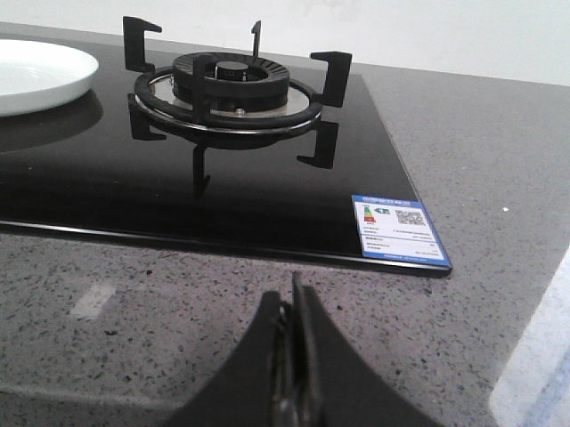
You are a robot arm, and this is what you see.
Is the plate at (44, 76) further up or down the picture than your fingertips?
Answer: up
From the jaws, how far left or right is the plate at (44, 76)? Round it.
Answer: 23 centimeters left
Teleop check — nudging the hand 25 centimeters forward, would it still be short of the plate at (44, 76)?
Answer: yep
